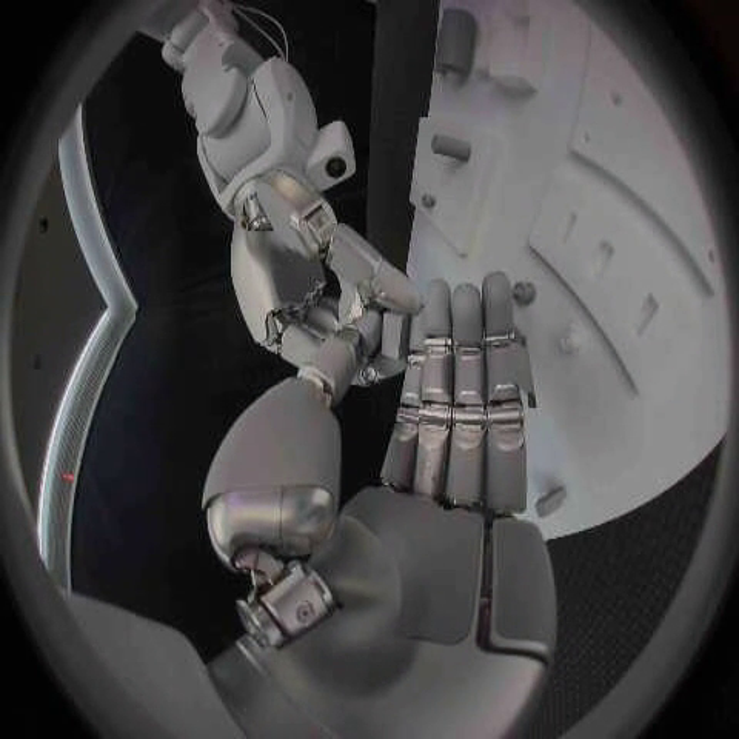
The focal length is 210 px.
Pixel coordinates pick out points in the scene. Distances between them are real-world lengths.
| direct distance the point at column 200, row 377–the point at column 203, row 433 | 226 mm |
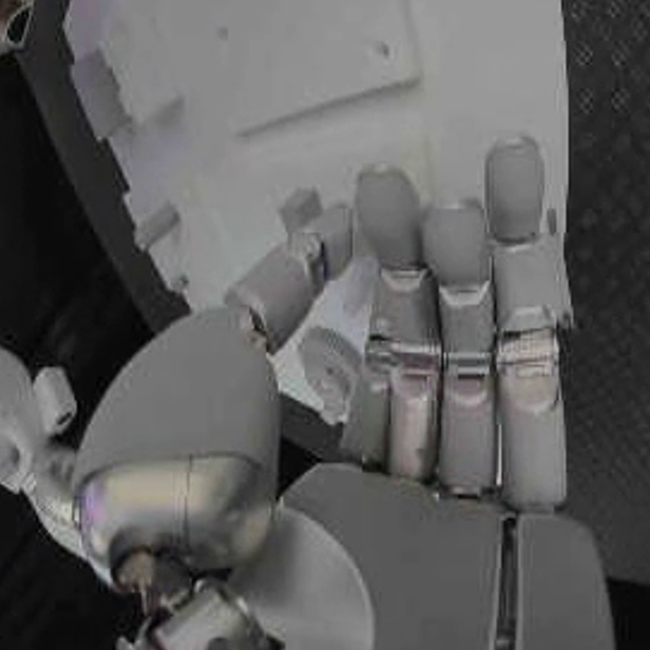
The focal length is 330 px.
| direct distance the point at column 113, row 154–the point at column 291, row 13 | 274 mm |
